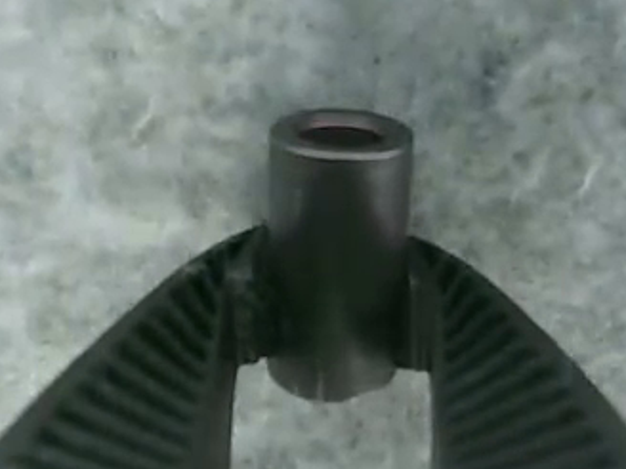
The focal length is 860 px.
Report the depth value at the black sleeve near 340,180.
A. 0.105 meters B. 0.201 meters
A
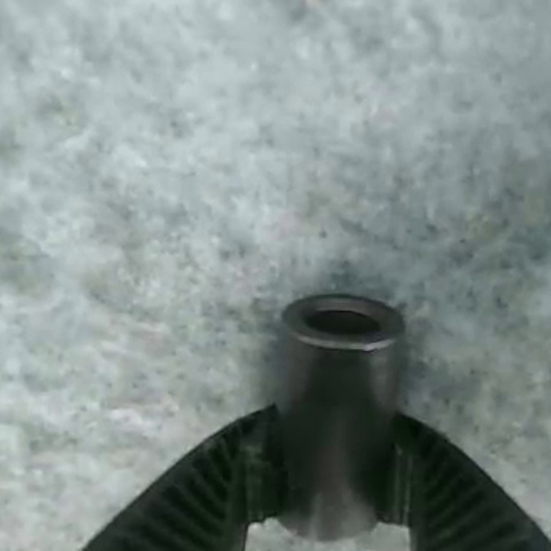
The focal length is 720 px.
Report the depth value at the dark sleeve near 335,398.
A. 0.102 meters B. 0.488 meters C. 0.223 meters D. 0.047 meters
A
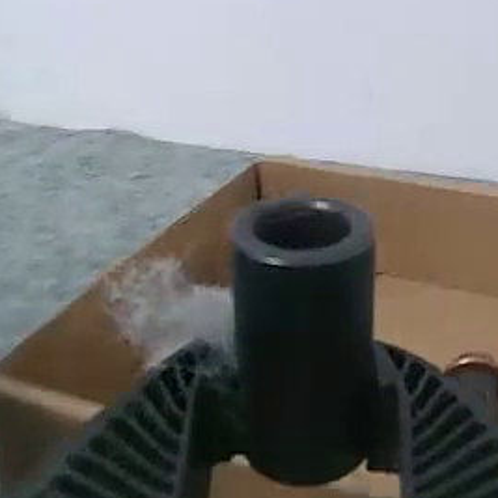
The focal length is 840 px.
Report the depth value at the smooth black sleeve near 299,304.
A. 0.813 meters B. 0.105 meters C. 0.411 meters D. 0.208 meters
B
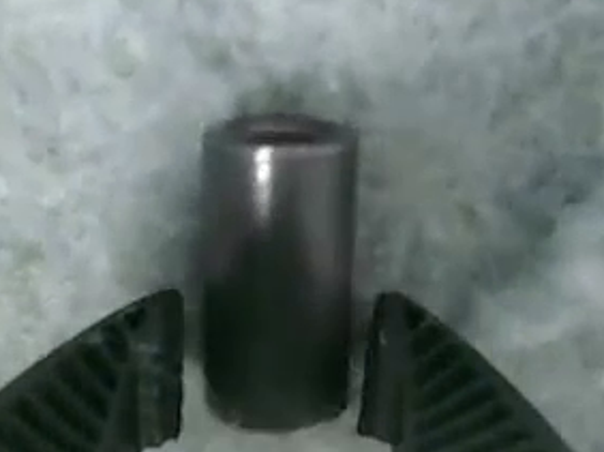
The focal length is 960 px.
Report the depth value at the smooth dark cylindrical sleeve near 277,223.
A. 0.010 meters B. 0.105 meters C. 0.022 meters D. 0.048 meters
B
